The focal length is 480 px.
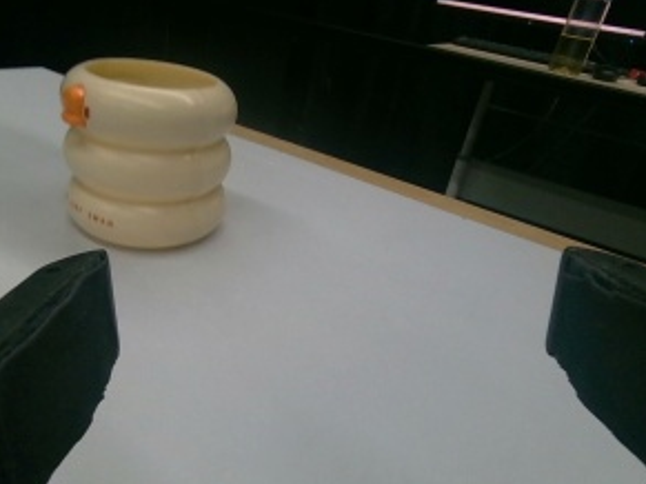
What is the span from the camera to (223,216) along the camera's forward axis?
0.328 metres

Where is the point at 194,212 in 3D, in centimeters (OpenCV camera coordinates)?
(-8.0, -1.9, 29.5)

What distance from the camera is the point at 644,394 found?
2.77 inches

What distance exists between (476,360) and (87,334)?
23.0 cm

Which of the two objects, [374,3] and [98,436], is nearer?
[98,436]

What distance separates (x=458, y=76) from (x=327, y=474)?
1.610 m

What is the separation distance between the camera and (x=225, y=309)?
10.25 inches

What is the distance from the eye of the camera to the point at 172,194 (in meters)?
0.278

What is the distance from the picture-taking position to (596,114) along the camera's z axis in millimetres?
1572

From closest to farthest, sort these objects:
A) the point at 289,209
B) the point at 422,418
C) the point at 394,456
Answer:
1. the point at 394,456
2. the point at 422,418
3. the point at 289,209

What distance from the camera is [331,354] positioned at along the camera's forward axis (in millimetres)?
246

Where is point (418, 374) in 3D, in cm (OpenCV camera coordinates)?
(4.7, 6.6, 24.6)

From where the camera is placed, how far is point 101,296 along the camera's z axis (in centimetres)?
8.0

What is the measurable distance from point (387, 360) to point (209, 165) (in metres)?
0.152

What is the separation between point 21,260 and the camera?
0.260m

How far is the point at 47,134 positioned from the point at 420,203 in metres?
0.357

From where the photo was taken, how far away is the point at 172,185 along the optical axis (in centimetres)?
27.5

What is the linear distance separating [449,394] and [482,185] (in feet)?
5.277

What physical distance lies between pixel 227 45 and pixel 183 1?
189 millimetres

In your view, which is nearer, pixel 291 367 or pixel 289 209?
pixel 291 367

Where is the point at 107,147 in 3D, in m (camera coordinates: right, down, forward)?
(-0.120, -0.053, 0.260)

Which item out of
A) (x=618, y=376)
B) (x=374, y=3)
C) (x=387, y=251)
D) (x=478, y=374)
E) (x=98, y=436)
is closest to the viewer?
(x=618, y=376)

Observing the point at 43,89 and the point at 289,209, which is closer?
the point at 289,209
